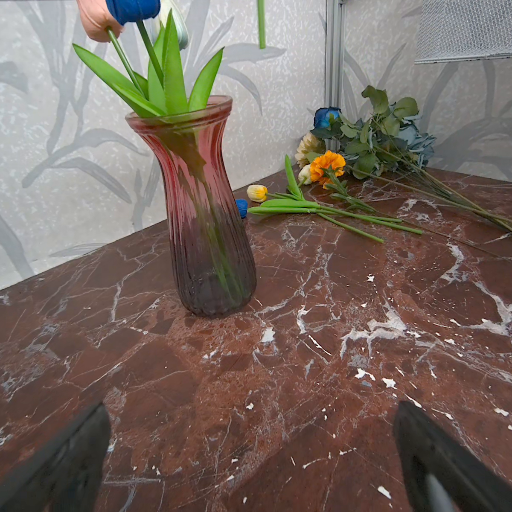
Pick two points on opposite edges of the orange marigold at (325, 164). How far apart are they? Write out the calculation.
Physical span ≈ 7.1 cm
Edges: (310, 168), (344, 160)
Apparent span = sqrt((344 - 310)^2 + (168 - 160)^2) = 35 px
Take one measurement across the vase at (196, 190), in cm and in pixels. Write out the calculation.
Physical span ≈ 20.6 cm
Edges: (180, 114), (222, 314)
Apparent span = sqrt((222 - 180)^2 + (314 - 114)^2) = 204 px
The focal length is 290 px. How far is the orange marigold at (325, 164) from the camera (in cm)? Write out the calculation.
Depth = focal length * physical span / apparent span = 290 * 7.1 / 35 = 58.8 cm
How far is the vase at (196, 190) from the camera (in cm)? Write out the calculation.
Depth = focal length * physical span / apparent span = 290 * 20.6 / 204 = 29.3 cm
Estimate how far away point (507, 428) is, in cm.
22.1
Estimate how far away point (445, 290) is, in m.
0.34
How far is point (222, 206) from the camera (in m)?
0.30
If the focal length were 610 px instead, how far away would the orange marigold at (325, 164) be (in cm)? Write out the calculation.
Depth = focal length * physical span / apparent span = 610 * 7.1 / 35 = 123.7 cm
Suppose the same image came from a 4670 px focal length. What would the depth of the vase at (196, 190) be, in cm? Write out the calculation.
Depth = focal length * physical span / apparent span = 4670 * 20.6 / 204 = 471.6 cm
